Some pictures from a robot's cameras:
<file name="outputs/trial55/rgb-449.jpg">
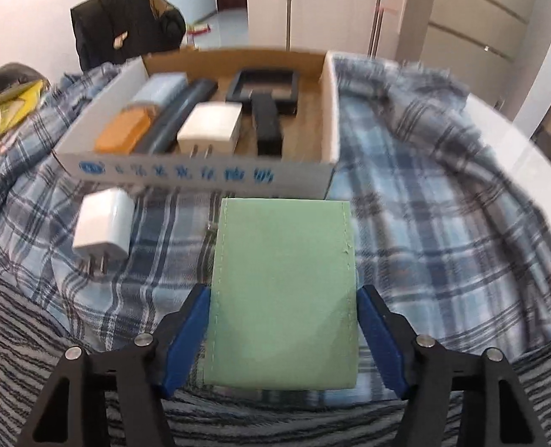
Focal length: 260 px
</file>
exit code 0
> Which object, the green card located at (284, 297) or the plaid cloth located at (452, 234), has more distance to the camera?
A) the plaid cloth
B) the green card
A)
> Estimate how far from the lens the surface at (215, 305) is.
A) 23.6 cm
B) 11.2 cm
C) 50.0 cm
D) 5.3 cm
B)
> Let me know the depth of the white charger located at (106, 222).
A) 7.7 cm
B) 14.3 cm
B)
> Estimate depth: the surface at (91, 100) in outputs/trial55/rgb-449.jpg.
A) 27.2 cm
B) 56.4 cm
A)
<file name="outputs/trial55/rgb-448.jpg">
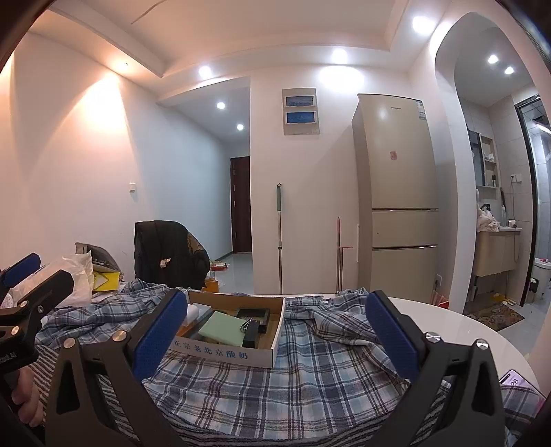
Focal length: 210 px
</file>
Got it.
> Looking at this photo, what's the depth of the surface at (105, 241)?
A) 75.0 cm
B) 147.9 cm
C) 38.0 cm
B)
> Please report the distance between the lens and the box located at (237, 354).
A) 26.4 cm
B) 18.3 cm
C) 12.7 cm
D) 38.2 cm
A)
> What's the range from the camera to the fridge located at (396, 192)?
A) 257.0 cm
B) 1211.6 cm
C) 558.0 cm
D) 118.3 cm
D)
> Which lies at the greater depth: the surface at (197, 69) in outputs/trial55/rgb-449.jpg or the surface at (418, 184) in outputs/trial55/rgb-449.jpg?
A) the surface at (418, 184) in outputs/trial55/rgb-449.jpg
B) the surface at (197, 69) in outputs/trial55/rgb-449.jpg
B)
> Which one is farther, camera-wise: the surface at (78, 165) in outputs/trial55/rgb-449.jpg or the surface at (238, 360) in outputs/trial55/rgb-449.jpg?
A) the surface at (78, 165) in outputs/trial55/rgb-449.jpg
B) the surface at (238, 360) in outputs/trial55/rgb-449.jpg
A)
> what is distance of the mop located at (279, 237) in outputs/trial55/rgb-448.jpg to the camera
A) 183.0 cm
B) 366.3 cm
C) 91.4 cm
A)
